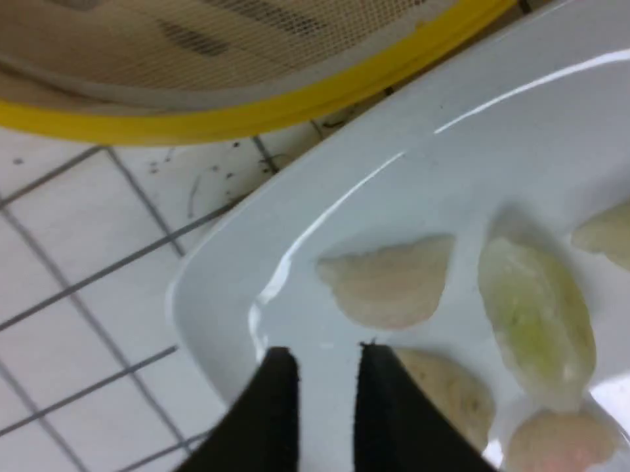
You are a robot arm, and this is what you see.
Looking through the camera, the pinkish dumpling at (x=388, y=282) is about 8 inches away.
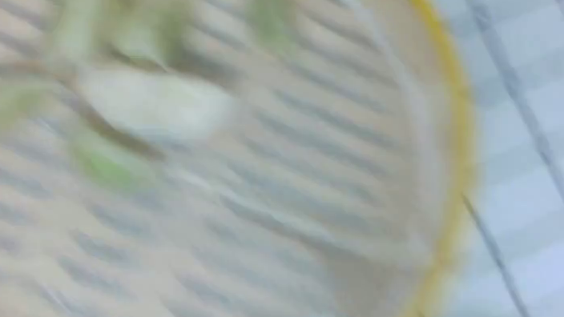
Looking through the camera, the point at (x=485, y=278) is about 14 inches away.
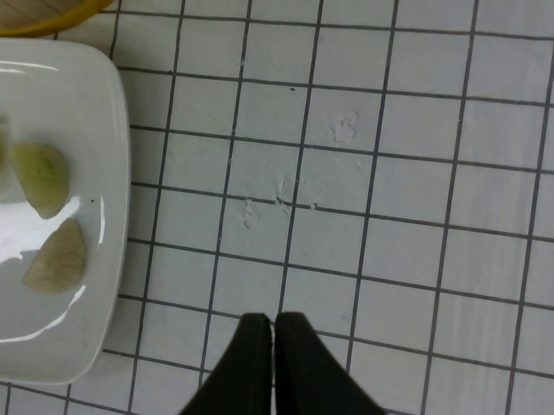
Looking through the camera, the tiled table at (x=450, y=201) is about 13 inches away.
